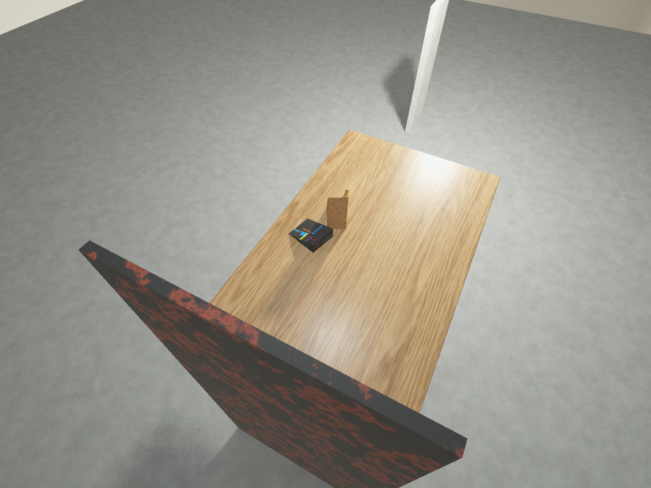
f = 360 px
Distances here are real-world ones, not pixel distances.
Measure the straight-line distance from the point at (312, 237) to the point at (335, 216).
About 86 mm.
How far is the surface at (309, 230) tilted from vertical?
About 71°.
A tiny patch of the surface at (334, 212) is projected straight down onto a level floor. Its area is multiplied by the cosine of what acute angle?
About 90°.
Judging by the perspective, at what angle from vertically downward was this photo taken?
About 37°.
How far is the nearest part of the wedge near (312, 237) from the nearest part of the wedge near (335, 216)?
About 9 mm.
